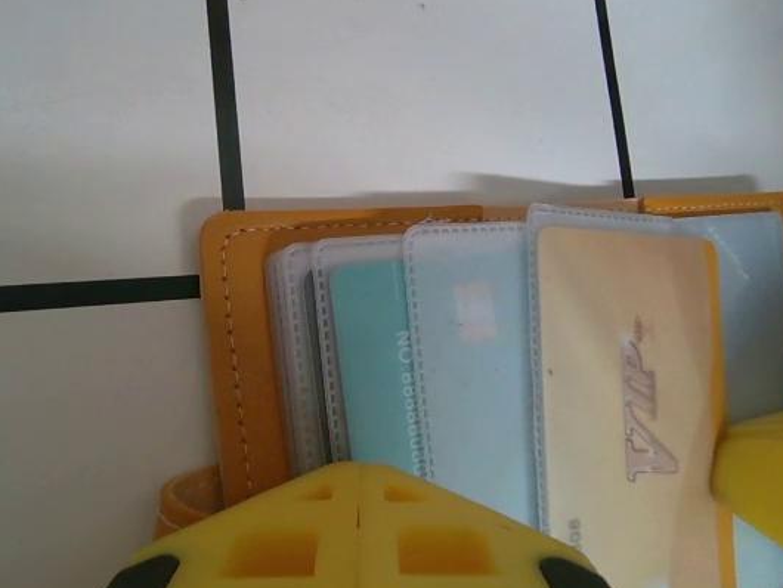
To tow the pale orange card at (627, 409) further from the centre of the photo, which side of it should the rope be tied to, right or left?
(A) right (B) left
A
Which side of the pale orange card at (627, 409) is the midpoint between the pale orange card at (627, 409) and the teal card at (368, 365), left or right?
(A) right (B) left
B
